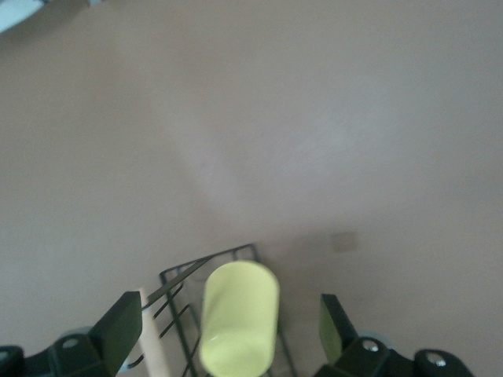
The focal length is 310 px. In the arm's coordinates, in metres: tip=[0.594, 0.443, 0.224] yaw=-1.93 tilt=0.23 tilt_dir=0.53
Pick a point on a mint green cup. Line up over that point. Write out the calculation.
Mint green cup: at (241, 290)
Spot straight below the gripper: (260, 263)
Offset right in the picture: about -0.011 m
Offset up in the picture: about -0.015 m
Picture right, in the arm's axes = (cos(yaw), sin(yaw)) = (cos(-1.93), sin(-1.93)) = (-0.352, -0.936)
Picture up, in the arm's axes = (-sin(yaw), cos(yaw)) = (0.936, -0.352)
Move = offset right * picture right + offset up * picture up = -0.011 * (-0.352, -0.936) + (-0.015) * (0.936, -0.352) = (-0.010, 0.016) m
Target = tip + move = (0.594, 0.443) + (-0.010, 0.016) = (0.584, 0.459) m
Length of the move = sqrt((-0.010)^2 + 0.016^2) = 0.019 m
Lined up before moving (within 0.02 m)? 0.019 < 0.02, so yes
